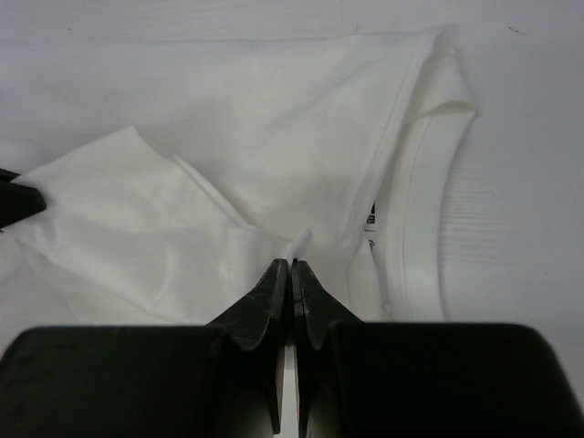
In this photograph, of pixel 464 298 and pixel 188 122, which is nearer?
pixel 464 298

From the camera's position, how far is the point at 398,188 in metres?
0.213

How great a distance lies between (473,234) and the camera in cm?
20.6

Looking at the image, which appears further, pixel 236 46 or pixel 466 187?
pixel 236 46

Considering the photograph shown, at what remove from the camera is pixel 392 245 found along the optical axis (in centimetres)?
21.3

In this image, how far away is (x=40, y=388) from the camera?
0.030 meters

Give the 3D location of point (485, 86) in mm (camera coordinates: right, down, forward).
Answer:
(114, -76, 206)

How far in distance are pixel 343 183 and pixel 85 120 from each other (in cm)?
19.2

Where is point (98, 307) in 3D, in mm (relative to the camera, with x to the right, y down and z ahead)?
(-134, 64, 251)

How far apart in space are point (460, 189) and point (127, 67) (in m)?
0.237

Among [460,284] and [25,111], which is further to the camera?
[25,111]

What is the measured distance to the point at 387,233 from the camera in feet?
0.703

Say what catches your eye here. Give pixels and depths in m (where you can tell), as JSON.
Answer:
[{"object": "shirt", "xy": [298, 243]}, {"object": "ribbed collar", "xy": [415, 210], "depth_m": 0.211}]

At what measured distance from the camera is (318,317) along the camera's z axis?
85 mm

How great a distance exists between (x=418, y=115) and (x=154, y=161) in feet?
0.536

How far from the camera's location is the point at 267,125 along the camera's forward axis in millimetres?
229

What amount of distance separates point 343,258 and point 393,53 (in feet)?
0.412

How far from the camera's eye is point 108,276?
0.752ft
